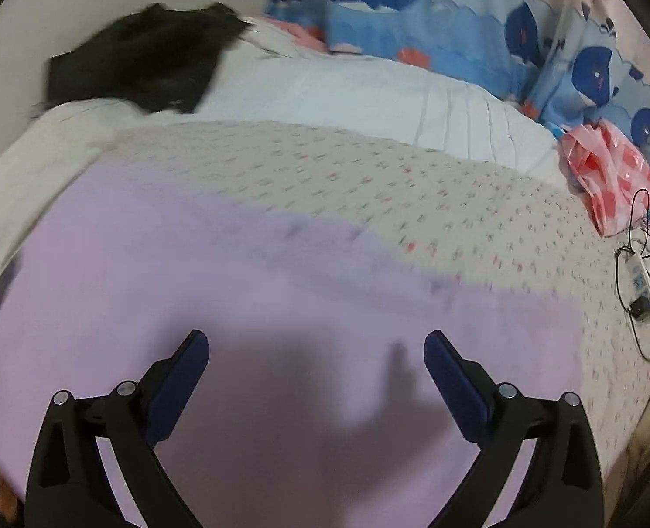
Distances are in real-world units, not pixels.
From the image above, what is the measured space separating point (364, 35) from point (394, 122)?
0.408 meters

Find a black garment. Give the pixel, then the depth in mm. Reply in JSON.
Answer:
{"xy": [141, 61], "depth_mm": 321}

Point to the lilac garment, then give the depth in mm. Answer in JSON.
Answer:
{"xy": [228, 288], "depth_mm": 207}

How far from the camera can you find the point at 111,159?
0.339 meters

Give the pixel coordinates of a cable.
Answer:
(617, 274)

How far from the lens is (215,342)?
18.1 centimetres

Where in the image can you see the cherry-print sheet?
(381, 183)

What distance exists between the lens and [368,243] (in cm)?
24.6

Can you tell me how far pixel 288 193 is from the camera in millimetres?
285

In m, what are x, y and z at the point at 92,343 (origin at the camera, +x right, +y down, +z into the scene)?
(-0.203, 0.073, 0.161)

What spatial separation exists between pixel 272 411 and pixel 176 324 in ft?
0.330

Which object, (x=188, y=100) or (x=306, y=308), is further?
(x=188, y=100)

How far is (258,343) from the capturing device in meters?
0.183

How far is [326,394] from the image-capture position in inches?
6.53

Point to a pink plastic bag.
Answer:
[608,183]

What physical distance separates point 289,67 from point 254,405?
2.182ft

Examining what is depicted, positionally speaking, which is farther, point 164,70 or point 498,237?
point 164,70

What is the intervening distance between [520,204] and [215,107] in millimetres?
601

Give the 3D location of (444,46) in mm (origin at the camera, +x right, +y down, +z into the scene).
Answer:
(356, -619, 524)

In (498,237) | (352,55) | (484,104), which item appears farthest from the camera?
(352,55)

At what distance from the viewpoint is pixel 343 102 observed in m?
0.459

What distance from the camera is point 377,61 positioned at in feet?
1.919
